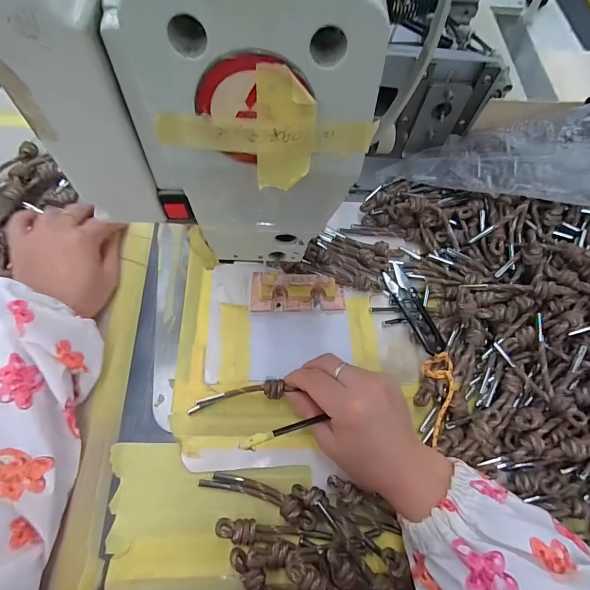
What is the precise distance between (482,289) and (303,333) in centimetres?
16.6

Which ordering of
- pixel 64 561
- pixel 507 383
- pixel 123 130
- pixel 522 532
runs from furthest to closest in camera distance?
pixel 507 383 → pixel 64 561 → pixel 522 532 → pixel 123 130

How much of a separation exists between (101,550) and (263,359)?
175 mm

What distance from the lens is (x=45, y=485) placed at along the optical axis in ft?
0.780

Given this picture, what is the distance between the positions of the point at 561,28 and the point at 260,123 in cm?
100.4

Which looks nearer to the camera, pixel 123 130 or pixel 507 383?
pixel 123 130

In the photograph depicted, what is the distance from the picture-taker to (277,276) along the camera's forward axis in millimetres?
338

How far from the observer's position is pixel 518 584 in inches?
8.20

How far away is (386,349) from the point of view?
337 mm

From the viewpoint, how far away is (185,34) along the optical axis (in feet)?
0.427

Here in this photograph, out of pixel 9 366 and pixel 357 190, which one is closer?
pixel 9 366

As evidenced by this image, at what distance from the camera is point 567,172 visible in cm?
31.8

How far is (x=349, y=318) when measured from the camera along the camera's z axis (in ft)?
1.135

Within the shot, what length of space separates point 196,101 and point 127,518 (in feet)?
0.917

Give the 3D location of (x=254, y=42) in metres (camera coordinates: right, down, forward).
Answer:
(-0.014, -0.090, 0.131)

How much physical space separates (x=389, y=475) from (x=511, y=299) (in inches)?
7.52

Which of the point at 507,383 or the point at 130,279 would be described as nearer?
the point at 507,383

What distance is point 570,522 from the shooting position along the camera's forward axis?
29.3cm

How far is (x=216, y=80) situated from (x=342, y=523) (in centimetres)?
28.3

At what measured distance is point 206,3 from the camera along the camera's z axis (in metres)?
0.121

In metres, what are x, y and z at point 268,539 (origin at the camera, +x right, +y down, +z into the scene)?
(-0.019, 0.175, 0.265)

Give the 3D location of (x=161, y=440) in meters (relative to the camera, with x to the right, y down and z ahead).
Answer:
(-0.105, 0.114, 0.291)

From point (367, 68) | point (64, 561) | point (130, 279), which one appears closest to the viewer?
point (367, 68)
